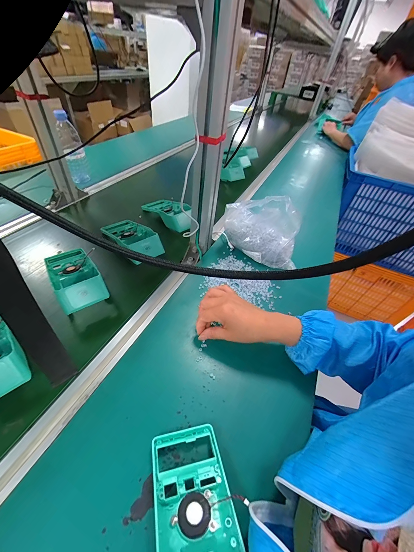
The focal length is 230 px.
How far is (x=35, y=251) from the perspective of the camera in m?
0.533

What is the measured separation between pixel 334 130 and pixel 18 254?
1862 millimetres

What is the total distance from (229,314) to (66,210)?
0.614m

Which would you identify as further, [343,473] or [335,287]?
[335,287]

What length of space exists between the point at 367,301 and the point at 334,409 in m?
1.195

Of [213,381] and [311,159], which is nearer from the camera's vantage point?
[213,381]

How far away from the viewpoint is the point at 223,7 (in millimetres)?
277

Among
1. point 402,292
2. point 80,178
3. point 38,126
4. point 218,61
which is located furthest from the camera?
point 402,292

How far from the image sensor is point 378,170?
1018 millimetres

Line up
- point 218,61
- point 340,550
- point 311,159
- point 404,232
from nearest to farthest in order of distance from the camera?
point 340,550 → point 218,61 → point 404,232 → point 311,159

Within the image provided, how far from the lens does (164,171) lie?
86.4 centimetres

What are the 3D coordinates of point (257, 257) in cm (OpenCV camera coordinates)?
(12.5, -4.6, 56.0)

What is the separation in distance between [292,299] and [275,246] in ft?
0.449

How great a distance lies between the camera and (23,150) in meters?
0.818

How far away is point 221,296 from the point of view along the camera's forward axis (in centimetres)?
39.3

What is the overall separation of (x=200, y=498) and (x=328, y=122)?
199.9 cm

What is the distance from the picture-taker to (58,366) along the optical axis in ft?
0.727

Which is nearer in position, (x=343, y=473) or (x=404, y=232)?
(x=343, y=473)

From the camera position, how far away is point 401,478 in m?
0.176

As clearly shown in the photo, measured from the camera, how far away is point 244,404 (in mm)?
343

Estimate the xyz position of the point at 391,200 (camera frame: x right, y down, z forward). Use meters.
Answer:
(0.777, -0.317, 0.958)

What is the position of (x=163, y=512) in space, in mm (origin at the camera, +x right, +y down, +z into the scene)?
(-47, 252, 242)

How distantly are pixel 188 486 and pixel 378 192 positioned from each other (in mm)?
1163
